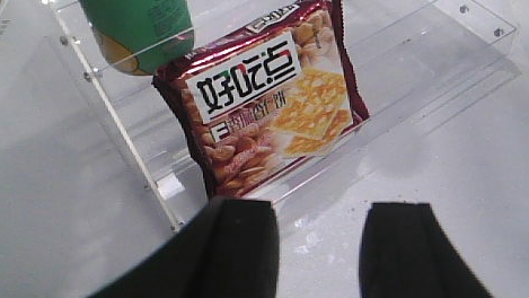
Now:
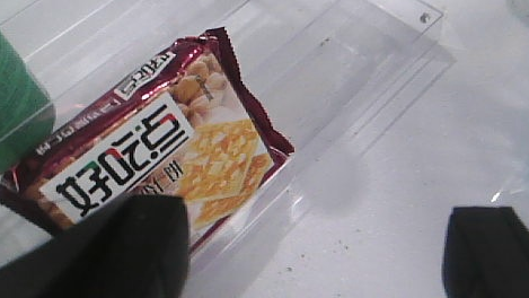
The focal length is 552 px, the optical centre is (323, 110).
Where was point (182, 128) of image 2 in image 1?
[293, 64]
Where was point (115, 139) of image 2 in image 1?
[246, 58]
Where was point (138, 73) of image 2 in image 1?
[267, 17]
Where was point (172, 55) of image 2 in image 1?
[296, 6]
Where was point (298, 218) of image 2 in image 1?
[365, 173]
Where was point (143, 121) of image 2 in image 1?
[268, 49]
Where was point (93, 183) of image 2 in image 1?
[222, 88]
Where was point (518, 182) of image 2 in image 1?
out of view
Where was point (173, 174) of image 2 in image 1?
[278, 102]
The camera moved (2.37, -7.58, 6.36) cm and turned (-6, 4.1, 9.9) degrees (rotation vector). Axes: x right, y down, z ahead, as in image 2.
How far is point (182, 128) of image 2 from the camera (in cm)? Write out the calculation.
In image 1: (293, 64)
Lens distortion: small
Without the rotation = (293, 64) rotated by (6, -4.1, -9.9) degrees = (240, 14)
Shift in y = 14 − 128 = -114 px
Pixels from centre = 14 − 110 = -96 px
Depth = (focal length × move down − pixels from centre × move ahead) / shift = (552 × (-7.58) − (-96) × 6.36) / (-114) = (-4184.16 − (-610.56)) / (-114) = -3573.6 / (-114) = 31.3 cm
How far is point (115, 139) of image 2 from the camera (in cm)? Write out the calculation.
In image 1: (246, 58)
Lens distortion: small
Without the rotation = (246, 58) rotated by (6, -4.1, -9.9) degrees = (191, 16)
Shift in y = 16 − 139 = -123 px
Pixels from centre = 16 − 110 = -94 px
Depth = (focal length × move down − pixels from centre × move ahead) / shift = (552 × (-7.58) − (-94) × 6.36) / (-123) = (-4184.16 − (-597.84)) / (-123) = -3586.32 / (-123) = 29.2 cm
